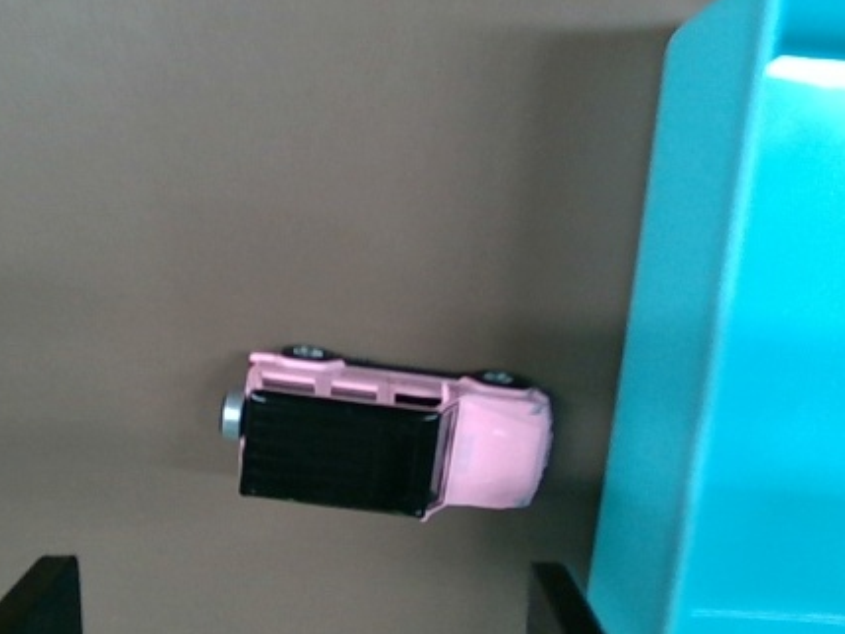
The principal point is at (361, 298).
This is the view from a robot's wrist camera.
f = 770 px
From the gripper camera's point of view, where exactly is the pink jeep toy? Please answer with x, y, z in millimeters using the axes x right, y up, z forward. Answer: [-11, -49, 281]
